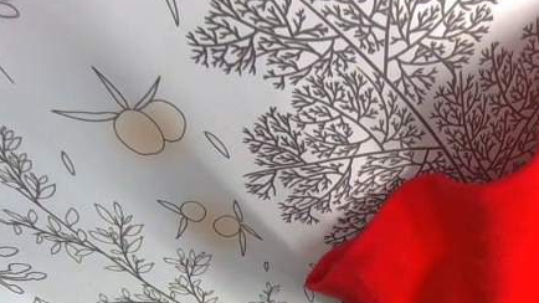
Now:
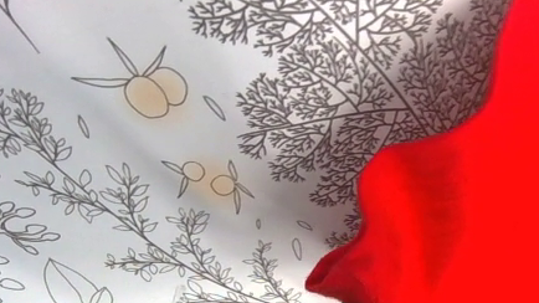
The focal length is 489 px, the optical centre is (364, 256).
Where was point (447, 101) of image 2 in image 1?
[487, 139]
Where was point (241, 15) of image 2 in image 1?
[249, 42]
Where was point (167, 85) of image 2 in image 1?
[162, 119]
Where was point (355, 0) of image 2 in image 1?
[385, 26]
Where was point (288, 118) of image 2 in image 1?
[302, 156]
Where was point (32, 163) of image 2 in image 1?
[12, 201]
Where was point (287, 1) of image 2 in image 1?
[303, 27]
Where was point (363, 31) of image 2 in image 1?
[392, 61]
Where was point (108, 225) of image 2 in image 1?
[100, 265]
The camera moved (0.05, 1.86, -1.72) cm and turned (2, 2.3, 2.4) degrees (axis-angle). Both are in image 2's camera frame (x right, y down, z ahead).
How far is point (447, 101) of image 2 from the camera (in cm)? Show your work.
In image 1: (487, 139)
Lens distortion: small
Without the rotation = (487, 139) rotated by (-2, -2.3, -2.4) degrees = (461, 153)
Disparity in y = 153 − 101 = 52 px
Pixels from centre = 153 − 256 = -103 px
Depth = (focal length × move down − pixels from centre × move ahead) ÷ disparity = (489 × 1.86 − (-103) × (-1.72)) ÷ 52 = (909.54 − 177.16) ÷ 52 = 732.38 ÷ 52 = 14.1 cm
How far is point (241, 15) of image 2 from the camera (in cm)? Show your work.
In image 1: (249, 42)
Lens distortion: small
Without the rotation = (249, 42) rotated by (-2, -2.3, -2.4) degrees = (221, 65)
Disparity in y = 65 − 15 = 50 px
Pixels from centre = 65 − 256 = -191 px
Depth = (focal length × move down − pixels from centre × move ahead) ÷ disparity = (489 × 1.86 − (-191) × (-1.72)) ÷ 50 = (909.54 − 328.52) ÷ 50 = 581.02 ÷ 50 = 11.6 cm
